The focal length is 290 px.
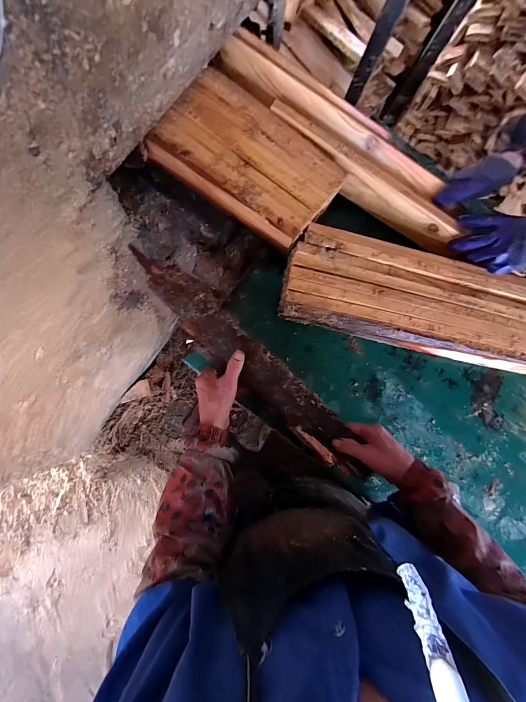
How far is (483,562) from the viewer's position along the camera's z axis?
352 millimetres

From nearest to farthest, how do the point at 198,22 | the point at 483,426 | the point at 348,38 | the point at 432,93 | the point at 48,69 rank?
the point at 48,69, the point at 198,22, the point at 483,426, the point at 348,38, the point at 432,93

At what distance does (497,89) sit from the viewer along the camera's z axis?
1091 millimetres

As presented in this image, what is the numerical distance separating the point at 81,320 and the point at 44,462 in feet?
1.85

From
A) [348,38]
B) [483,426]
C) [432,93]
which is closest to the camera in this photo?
[483,426]

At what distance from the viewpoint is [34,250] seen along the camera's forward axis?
1.310 feet

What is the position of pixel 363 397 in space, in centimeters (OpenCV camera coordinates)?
(20.0, 9.5, 57.8)

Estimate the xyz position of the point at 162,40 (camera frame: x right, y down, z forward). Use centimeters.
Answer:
(-13.2, -40.2, 39.7)

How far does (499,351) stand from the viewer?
553mm

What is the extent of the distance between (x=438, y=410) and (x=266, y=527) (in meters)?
0.44

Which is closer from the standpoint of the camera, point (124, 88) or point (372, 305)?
point (124, 88)

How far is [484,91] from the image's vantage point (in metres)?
1.11

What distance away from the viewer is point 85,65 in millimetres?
327

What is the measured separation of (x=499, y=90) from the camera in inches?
42.91

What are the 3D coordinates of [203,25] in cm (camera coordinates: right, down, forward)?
(-8.8, -46.9, 44.6)

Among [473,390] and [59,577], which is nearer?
[473,390]

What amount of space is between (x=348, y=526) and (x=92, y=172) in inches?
22.90

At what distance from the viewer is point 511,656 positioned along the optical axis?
0.624 ft

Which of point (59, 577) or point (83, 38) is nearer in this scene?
point (83, 38)

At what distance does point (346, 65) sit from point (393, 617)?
138.8cm

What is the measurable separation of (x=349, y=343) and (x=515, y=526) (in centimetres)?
51.0

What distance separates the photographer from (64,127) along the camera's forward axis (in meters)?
0.34

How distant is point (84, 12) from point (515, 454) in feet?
3.10
